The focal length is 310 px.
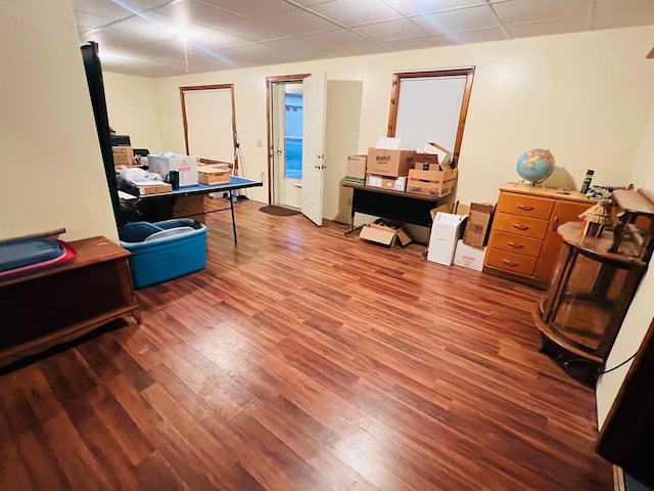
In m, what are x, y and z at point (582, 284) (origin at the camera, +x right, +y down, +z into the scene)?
(1.66, 0.26, 2.02)

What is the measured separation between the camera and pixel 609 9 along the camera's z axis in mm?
2256

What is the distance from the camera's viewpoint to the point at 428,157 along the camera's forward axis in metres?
3.56

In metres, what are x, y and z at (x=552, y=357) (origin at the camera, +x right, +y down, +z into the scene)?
(1.52, 0.75, 2.09)

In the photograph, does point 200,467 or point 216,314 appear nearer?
point 200,467

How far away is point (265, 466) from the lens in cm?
134

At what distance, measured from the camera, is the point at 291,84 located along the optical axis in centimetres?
500

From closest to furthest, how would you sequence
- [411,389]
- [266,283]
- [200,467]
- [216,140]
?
[200,467] → [411,389] → [266,283] → [216,140]

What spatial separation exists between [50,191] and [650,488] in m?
3.50

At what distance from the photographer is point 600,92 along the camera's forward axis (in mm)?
2805

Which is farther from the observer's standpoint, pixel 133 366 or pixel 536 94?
pixel 536 94

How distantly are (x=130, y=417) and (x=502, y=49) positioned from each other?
426 cm

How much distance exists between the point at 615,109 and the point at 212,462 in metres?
4.02

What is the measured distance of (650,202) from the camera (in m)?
1.77

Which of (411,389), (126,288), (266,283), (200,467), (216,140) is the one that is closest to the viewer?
(200,467)

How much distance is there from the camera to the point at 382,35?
10.2ft

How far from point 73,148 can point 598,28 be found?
13.8 feet

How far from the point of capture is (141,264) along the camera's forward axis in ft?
8.64

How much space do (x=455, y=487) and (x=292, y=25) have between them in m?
3.57

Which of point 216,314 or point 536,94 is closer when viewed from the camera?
point 216,314

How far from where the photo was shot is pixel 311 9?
252cm

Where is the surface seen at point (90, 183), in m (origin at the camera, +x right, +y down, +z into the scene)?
(-1.64, -0.43, 2.15)

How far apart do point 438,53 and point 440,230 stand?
2.00 metres
